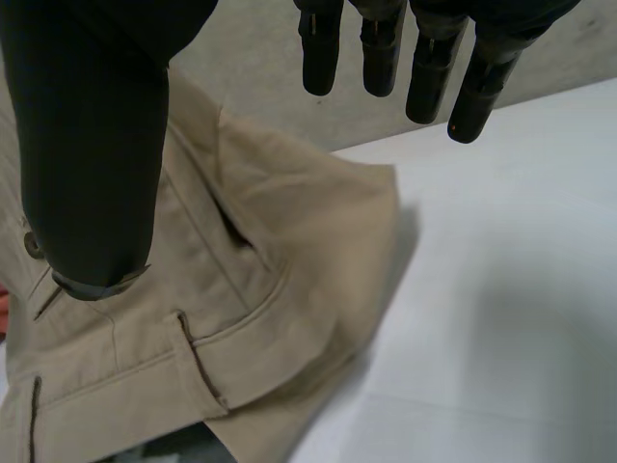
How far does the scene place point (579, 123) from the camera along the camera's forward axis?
0.408 metres

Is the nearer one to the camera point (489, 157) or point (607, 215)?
point (607, 215)

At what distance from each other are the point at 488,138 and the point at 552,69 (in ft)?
0.570

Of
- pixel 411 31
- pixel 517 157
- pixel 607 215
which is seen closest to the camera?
pixel 607 215

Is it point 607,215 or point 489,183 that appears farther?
point 489,183

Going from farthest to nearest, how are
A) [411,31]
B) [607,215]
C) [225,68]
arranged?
[225,68], [411,31], [607,215]

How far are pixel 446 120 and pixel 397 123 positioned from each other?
0.087 meters

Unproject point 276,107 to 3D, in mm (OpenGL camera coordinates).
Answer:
(-60, 250, -786)

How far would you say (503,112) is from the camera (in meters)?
0.557

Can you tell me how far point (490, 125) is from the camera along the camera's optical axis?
523mm

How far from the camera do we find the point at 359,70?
66.5 cm

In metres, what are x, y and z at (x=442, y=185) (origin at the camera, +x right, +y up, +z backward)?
(0.145, 0.045, -0.403)

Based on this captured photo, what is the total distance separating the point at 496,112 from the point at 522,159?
0.738 ft

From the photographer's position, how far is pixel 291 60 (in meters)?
0.715

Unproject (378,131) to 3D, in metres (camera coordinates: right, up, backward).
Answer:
(0.136, 0.180, -0.708)

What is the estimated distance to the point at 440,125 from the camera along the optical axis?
0.626 meters

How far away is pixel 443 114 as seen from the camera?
2.078ft

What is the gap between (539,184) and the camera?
328 mm

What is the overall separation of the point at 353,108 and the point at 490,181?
39.5cm

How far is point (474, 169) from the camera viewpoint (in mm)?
408

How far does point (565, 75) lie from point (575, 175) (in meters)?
0.309

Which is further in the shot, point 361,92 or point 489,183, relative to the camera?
point 361,92

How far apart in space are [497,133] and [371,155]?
0.200 m
